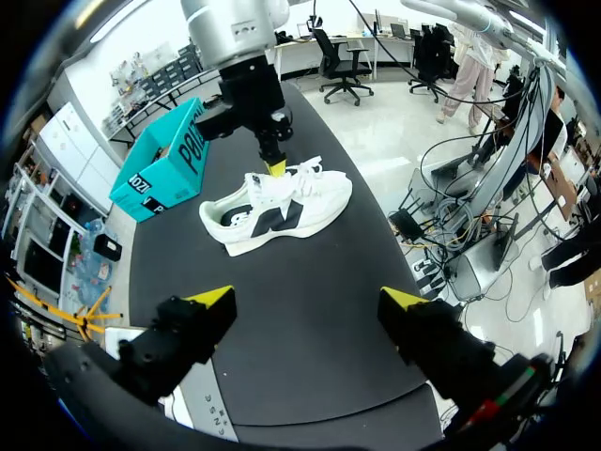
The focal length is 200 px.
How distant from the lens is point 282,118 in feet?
0.707

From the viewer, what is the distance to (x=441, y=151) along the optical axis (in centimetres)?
142.5

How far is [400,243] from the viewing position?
98.4 cm

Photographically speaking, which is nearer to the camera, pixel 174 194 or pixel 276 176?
pixel 276 176

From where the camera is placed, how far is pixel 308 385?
0.806ft

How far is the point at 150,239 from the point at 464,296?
132.5 cm

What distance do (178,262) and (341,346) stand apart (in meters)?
0.396

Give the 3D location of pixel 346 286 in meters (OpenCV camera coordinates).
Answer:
(0.074, 0.112, 0.325)

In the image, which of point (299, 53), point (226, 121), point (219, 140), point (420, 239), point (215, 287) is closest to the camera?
point (226, 121)

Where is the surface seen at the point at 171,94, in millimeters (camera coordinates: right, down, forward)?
(-2169, -2073, 2185)

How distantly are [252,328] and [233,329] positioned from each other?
0.128 ft

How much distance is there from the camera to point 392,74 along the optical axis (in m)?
2.432

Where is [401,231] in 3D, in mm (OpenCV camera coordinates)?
(540, 57, 1006)

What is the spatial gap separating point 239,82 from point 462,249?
3.669 ft

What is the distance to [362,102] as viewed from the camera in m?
1.950

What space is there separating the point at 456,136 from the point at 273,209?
2252mm

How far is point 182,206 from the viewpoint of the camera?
487 mm

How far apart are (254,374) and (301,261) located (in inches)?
9.19

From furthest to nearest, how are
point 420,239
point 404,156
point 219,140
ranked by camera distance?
point 404,156
point 420,239
point 219,140

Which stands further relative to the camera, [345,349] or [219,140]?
[219,140]

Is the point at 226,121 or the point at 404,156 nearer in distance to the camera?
the point at 226,121

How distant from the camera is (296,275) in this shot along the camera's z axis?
0.348 metres

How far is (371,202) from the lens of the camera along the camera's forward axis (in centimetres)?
40.0
